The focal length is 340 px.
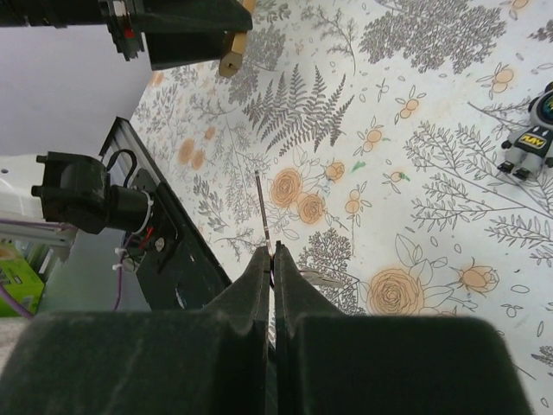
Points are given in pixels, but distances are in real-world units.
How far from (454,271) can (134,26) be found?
0.850 feet

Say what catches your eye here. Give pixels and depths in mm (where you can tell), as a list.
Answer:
- large padlock (234, 47): 251 mm
- key (263, 208)

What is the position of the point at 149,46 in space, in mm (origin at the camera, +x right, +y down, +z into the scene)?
(-108, -141, 287)

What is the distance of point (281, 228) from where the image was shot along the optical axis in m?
0.33

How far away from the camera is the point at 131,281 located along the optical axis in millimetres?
510

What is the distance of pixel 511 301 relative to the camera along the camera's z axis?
19.1cm

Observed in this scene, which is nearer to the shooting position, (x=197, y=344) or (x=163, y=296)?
(x=197, y=344)

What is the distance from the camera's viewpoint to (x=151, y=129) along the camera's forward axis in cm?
58.8

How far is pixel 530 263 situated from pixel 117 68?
2.371ft

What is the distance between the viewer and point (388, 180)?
261 mm

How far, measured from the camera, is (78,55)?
61.5 centimetres

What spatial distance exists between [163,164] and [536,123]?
46.6 centimetres

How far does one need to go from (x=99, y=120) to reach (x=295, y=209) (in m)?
0.57

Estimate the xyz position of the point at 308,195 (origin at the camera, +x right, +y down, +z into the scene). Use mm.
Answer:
(29, -14, 312)

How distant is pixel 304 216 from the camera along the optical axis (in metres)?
0.31

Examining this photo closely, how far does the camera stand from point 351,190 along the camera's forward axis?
0.924 ft

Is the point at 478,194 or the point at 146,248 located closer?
the point at 478,194

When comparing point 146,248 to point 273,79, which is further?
point 146,248
